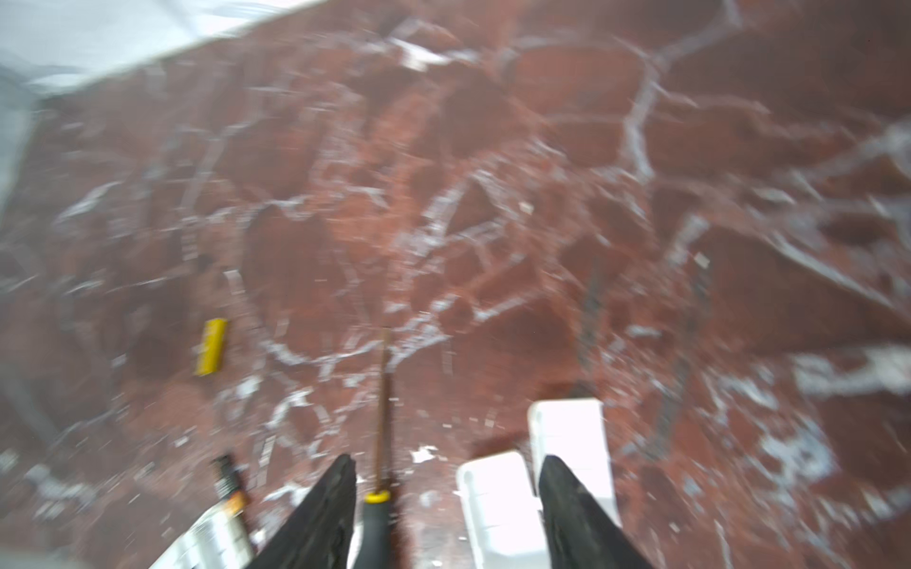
Q: Which way should the gripper move sideways to bump into the yellow battery near 213,333, left or right, from the camera's view?
A: Left.
Q: To retreat from the yellow battery near 213,333, should a gripper at the image's centre head left or right in the picture?
A: Right.
